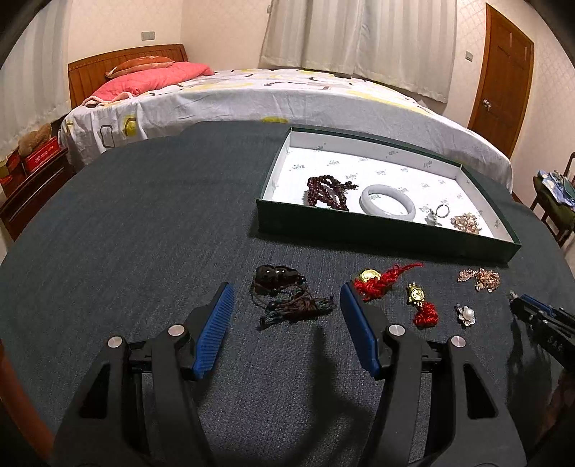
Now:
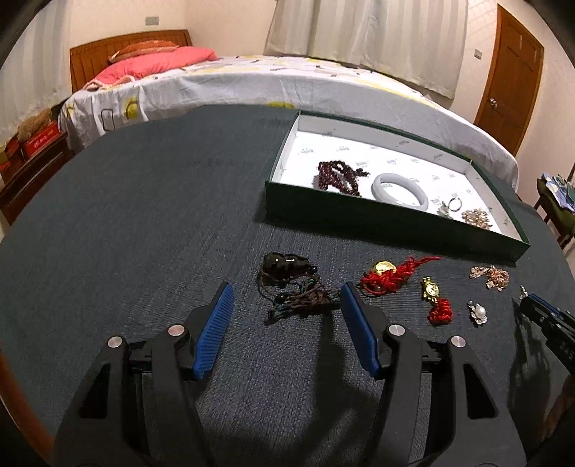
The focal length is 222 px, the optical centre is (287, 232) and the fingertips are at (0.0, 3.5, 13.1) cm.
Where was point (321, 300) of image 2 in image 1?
[308, 307]
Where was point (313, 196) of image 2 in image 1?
[302, 212]
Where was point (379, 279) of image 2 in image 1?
[364, 286]
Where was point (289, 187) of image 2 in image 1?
[279, 205]
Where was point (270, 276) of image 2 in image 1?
[262, 287]
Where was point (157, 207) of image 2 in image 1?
[155, 218]
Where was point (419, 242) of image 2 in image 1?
[406, 249]
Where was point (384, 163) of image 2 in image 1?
[373, 174]
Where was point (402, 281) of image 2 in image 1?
[386, 288]
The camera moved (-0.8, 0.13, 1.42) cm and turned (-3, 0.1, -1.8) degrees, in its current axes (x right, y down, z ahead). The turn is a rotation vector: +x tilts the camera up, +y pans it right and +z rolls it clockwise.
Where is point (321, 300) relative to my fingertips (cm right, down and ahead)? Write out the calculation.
Match in image 1: (308, 307)
Lens distortion: small
Without the rotation = (308, 307) rotated by (3, -0.1, 1.8) degrees = (305, 295)
Disparity in x = 305 - 321 = -16 px
Pixels from centre = 305 - 287 = 18 px
Depth = (focal length * move right - pixels from centre * move ahead) / disparity = (222 * (-0.8) - 18 * 1.42) / (-16) = (-177.6 - 25.56) / (-16) = -203.16 / (-16) = 12.7 cm
Right of the camera ≈ 2.0 cm
Down from the camera ≈ 4.1 cm
Offset = (right, down, depth) - fingertips = (2.0, 4.1, 12.7) - (0.0, 3.5, 13.1) = (2.0, 0.6, -0.4) cm
If I closed now, would that point be between the fingertips? maybe
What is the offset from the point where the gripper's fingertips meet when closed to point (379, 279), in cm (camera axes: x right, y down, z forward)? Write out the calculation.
Match in image 1: (364, 286)
Lens distortion: too large to triangulate
Estimated depth ≈ 14.0 cm
Right of the camera ≈ 6.3 cm
Down from the camera ≈ 3.2 cm
Offset = (right, down, depth) - fingertips = (6.3, 3.2, 14.0) - (0.0, 3.5, 13.1) = (6.3, -0.3, 0.9) cm
If I closed now, would that point be between the fingertips? no
